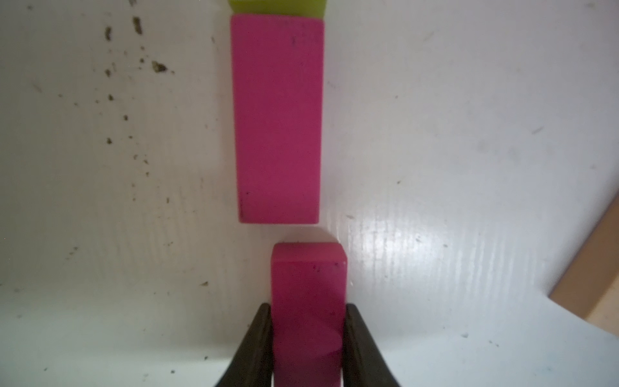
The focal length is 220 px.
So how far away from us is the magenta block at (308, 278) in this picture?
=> around 7.9 centimetres
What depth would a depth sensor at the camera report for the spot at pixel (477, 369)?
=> around 10.6 centimetres
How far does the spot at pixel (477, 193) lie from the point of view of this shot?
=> around 8.8 centimetres
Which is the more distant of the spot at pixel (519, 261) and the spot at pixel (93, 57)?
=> the spot at pixel (519, 261)
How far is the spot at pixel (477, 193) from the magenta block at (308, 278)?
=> around 7.6 centimetres
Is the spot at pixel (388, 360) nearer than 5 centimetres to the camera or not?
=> no
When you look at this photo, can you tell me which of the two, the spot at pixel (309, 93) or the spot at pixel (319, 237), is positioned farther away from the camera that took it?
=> the spot at pixel (319, 237)
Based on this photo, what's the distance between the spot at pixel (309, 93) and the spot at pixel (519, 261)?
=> around 11.3 centimetres
